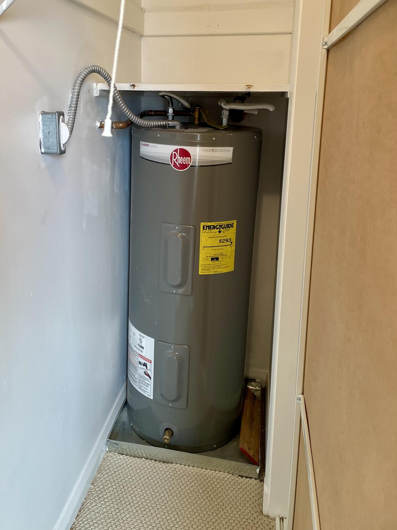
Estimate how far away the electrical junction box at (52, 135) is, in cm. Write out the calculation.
Endpoints: (54, 112), (54, 154)
True size ~ 10.7 cm
Apparent size = 154 - 112 = 42 px
Focal length ~ 490 px
Distance = focal length * true size / apparent size = 490 * 10.7 / 42 = 124.8 cm
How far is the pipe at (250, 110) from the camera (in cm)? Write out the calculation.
Endpoints: (221, 114), (274, 106)
True size ~ 19.9 cm
Apparent size = sqrt((274 - 221)**2 + (114 - 106)**2) = 54 px
Distance = focal length * true size / apparent size = 490 * 19.9 / 54 = 180.6 cm
